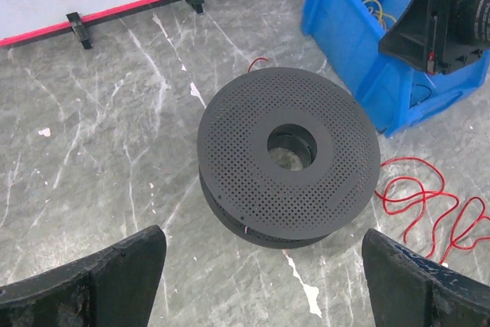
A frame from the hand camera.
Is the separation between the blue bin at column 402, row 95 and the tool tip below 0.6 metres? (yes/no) Yes
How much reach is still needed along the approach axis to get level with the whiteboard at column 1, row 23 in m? 0.304
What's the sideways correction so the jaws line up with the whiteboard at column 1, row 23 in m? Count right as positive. -0.306
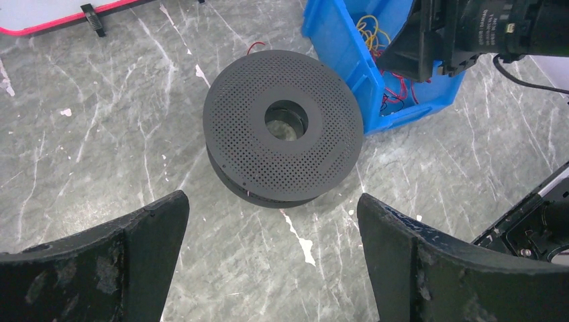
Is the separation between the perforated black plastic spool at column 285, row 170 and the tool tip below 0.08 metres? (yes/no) No
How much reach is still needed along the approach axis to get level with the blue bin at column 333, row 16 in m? 0.317
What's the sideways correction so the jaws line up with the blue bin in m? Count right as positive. +0.069
